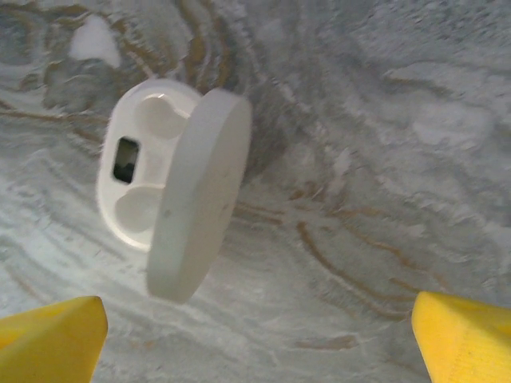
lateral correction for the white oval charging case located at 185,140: Left
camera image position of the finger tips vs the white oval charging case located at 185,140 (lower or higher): Lower
